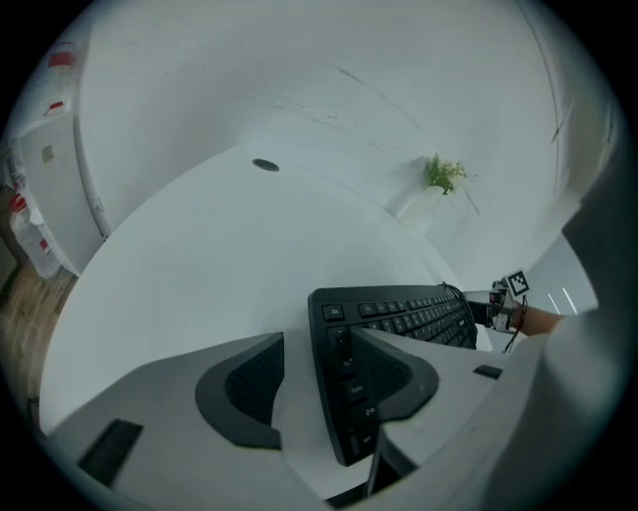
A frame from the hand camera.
* **point (248, 292) depth (from camera):** 132 mm
* **distance camera to point (249, 187):** 232 mm
* **depth at point (396, 170):** 463 mm
